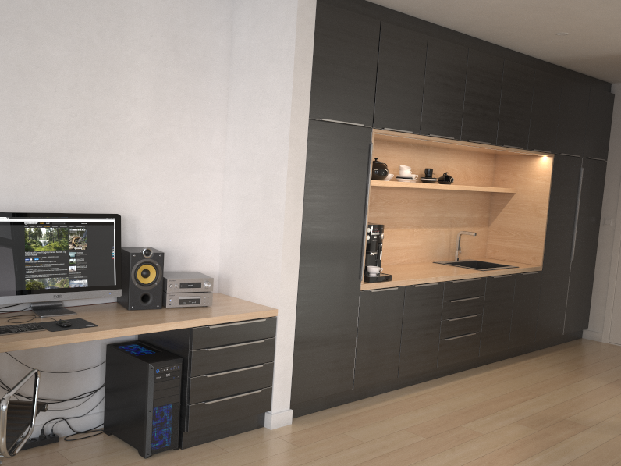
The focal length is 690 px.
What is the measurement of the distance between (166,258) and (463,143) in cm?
250

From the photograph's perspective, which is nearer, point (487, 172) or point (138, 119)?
point (138, 119)

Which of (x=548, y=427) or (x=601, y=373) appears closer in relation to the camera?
(x=548, y=427)

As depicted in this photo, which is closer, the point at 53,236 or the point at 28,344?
the point at 28,344

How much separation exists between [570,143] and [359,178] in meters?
3.06

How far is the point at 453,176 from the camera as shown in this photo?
6.39m

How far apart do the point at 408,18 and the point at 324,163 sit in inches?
51.1

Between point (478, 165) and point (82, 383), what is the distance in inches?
168

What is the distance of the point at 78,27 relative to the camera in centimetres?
372

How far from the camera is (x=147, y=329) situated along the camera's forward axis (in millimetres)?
3520

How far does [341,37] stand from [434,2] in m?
0.67

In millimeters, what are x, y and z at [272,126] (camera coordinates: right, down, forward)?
(-228, -638, 4175)

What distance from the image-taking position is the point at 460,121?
5317 millimetres

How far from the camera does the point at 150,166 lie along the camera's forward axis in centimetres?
412

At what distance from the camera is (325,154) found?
4.31 meters

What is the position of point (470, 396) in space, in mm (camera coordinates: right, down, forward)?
(1189, 1221, 5151)

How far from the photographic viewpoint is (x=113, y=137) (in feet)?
12.9

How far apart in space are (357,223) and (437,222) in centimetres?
188

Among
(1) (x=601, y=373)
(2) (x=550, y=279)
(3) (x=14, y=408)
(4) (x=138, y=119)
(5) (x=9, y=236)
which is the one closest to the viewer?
(3) (x=14, y=408)

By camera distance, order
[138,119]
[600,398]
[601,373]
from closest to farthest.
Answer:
1. [138,119]
2. [600,398]
3. [601,373]

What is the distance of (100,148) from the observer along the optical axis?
3.88 meters

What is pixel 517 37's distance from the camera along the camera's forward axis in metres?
5.34

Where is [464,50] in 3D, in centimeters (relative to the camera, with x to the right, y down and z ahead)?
(115, -137, 525)
